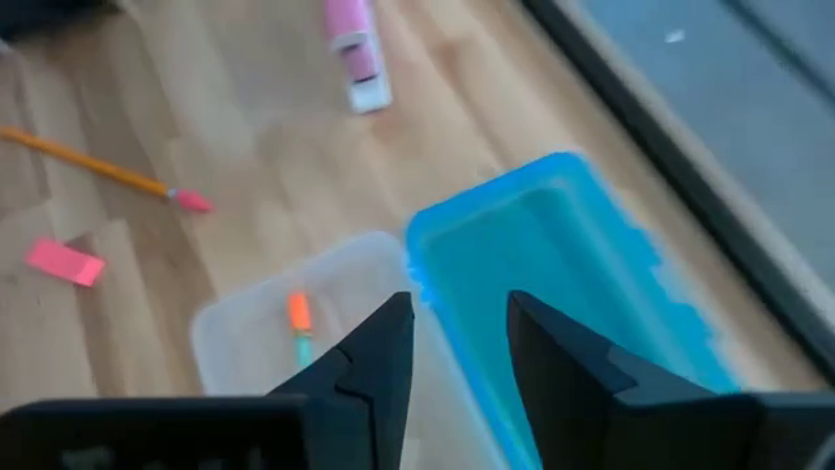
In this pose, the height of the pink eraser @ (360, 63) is 0.046 m.
